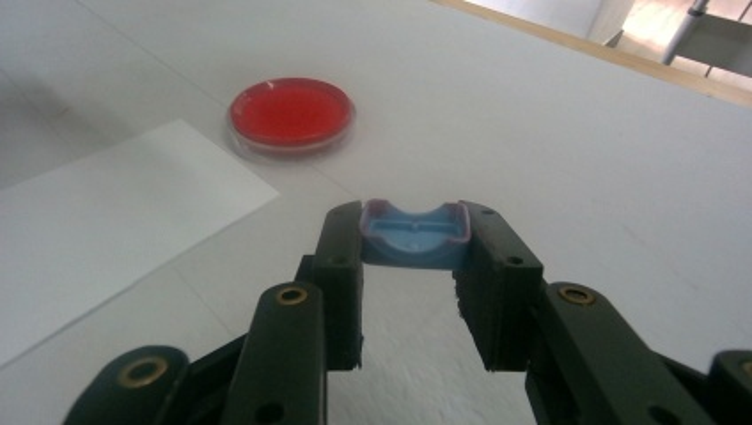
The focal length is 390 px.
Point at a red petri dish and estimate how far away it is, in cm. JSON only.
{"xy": [291, 112], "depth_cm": 24.3}
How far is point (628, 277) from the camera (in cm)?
18.4
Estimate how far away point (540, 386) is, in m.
0.069
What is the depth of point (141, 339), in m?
0.149
